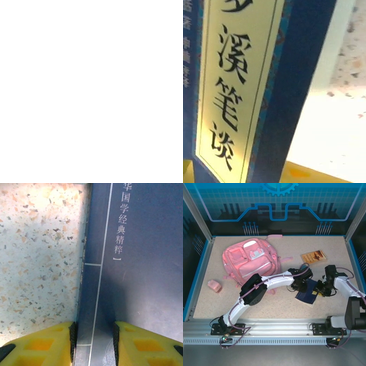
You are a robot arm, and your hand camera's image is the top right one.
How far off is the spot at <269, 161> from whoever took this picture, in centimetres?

approximately 8.8 cm

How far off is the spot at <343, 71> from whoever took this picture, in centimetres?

approximately 10.8 cm

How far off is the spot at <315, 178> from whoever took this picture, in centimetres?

approximately 7.9 cm

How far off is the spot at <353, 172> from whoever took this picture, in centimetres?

approximately 13.3 cm

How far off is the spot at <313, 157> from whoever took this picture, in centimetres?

approximately 13.3 cm

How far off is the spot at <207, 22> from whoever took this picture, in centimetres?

approximately 8.3 cm

